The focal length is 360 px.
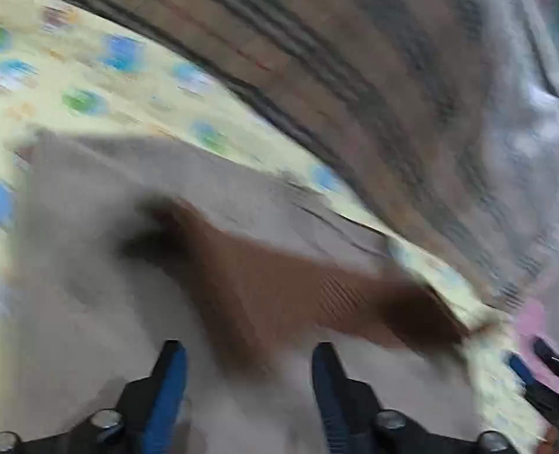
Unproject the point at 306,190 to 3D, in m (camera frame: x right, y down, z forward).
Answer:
(0.025, -0.034, 0.335)

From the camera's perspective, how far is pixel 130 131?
0.220 metres

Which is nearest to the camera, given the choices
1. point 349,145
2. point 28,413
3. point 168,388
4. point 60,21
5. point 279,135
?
point 168,388

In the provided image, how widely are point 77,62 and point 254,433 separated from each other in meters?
0.251

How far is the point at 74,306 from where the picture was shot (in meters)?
0.142

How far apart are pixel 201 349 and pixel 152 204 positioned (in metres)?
0.087

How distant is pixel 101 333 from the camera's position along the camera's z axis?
144 millimetres

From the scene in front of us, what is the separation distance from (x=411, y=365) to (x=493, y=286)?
0.500 metres

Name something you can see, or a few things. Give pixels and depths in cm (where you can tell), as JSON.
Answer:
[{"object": "brown ribbed band", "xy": [285, 297]}, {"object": "small beige garment", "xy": [116, 239], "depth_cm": 17.5}]

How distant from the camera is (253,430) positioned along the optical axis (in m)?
0.148

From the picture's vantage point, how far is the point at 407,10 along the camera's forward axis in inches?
10.56

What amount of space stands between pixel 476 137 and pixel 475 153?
0.027m

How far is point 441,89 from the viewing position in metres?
0.337

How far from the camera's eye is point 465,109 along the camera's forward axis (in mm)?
361

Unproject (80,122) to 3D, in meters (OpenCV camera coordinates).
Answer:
(-0.122, -0.068, 0.195)

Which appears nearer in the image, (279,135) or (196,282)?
(196,282)

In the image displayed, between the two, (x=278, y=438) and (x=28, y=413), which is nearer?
(x=28, y=413)

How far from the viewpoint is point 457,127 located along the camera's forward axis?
0.377 m
